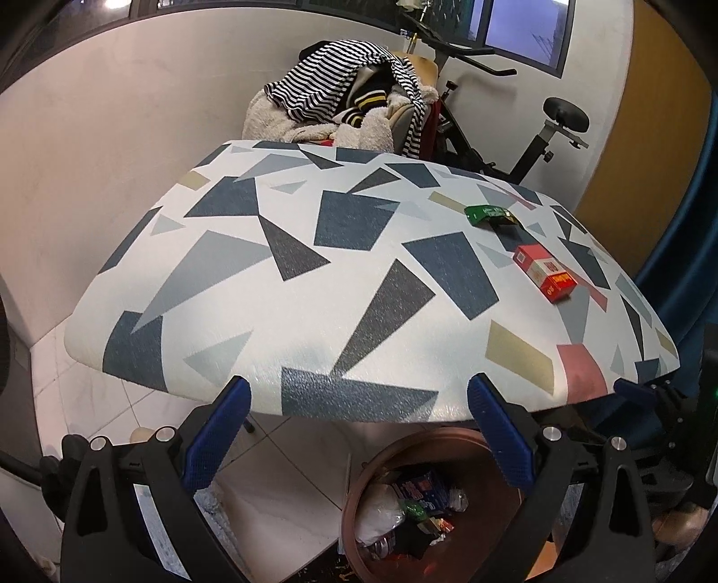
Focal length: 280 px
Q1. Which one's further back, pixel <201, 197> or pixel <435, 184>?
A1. Pixel <435, 184>.

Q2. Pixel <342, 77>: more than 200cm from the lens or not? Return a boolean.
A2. False

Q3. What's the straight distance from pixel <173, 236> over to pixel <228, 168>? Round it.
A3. 22cm.

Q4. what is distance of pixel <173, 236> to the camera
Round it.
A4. 29cm.

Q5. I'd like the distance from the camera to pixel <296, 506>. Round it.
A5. 48cm.

